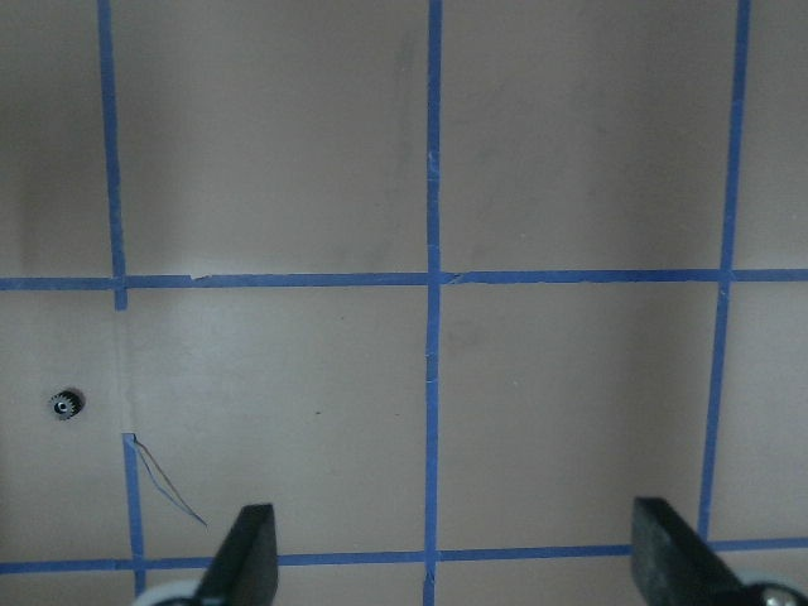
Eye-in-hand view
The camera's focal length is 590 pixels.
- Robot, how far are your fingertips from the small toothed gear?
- 41.2 cm from the fingertips.
